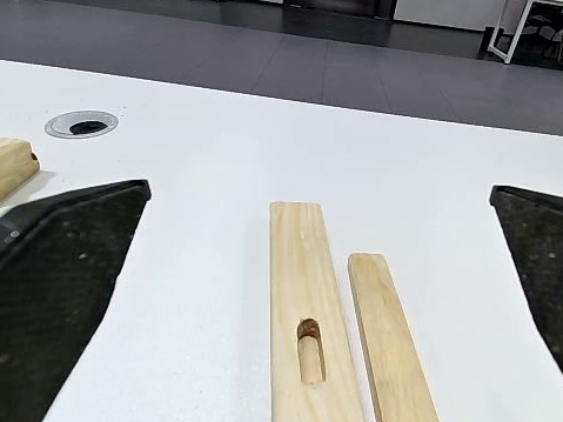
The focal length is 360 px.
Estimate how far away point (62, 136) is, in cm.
31.5
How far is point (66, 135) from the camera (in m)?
0.317
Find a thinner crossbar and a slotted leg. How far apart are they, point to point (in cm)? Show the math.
Thinner crossbar: pixel (390, 333), depth ~ 17.9 cm
Slotted leg: pixel (307, 309), depth ~ 17.4 cm
Offset in the image plane ~ 4.4 cm
Depth offset = 17.9 - 17.4 = 0.5 cm
Total distance = sqrt(offset in the image plane**2 + depth offset**2) = sqrt(4.4**2 + 0.5**2) = 4.4 cm
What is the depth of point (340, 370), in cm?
15.1
